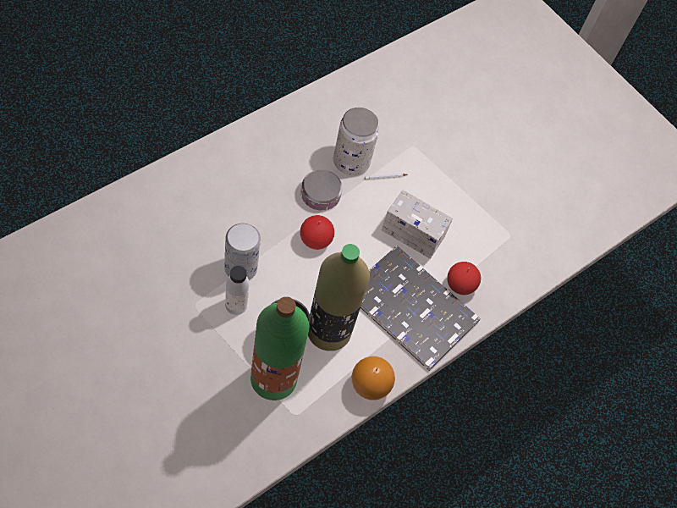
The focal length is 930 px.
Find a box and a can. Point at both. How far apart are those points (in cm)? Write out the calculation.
Box: at (416, 223), depth: about 186.9 cm
Can: at (321, 190), depth: about 193.0 cm
Gap in the image plane: about 20.6 cm
Depth gap = 193.0 - 186.9 = 6.1 cm
Total distance = sqrt(gap in the image plane^2 + depth gap^2) = sqrt(20.6^2 + 6.1^2) = 21.5 cm
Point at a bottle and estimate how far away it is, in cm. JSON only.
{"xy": [237, 290], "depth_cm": 172.1}
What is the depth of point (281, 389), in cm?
168.3
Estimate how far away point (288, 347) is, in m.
1.528
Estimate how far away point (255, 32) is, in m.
3.197
